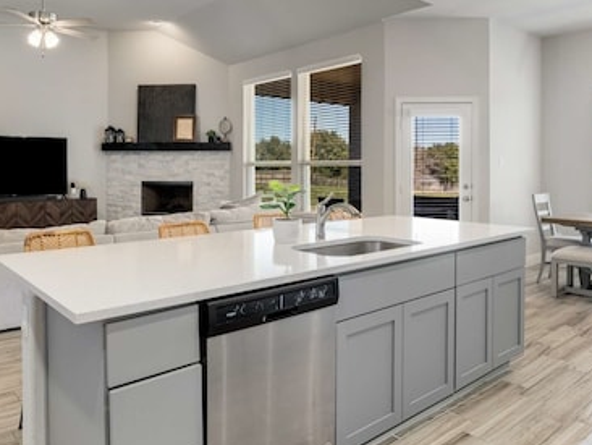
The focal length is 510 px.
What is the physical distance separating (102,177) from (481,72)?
18.9 ft

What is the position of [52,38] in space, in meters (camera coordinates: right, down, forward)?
(-2.45, -1.86, 4.91)

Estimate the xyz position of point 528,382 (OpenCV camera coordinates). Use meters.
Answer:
(1.37, 0.93, 3.22)

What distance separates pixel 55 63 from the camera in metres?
7.44

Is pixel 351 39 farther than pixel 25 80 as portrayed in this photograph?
No

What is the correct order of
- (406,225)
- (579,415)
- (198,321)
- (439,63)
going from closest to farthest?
(198,321) < (579,415) < (406,225) < (439,63)

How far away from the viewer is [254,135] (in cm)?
780

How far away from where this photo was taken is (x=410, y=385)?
8.35ft

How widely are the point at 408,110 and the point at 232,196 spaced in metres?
3.35

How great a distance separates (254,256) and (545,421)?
1.74m

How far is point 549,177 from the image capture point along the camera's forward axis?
267 inches

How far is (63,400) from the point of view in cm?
185

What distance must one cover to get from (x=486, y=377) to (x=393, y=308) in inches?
46.0

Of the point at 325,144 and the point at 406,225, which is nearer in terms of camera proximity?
the point at 406,225

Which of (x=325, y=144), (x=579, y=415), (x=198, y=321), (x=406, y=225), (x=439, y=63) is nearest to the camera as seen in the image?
(x=198, y=321)

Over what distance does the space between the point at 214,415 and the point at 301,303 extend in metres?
0.49

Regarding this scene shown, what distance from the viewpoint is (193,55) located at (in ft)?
26.0

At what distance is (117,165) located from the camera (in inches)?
316

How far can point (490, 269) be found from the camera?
9.82 feet

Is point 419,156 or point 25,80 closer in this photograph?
point 419,156

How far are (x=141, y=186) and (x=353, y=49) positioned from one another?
4018mm

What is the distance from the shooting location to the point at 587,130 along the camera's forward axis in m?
6.40

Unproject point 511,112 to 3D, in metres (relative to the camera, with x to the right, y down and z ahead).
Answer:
(2.57, -1.33, 6.10)
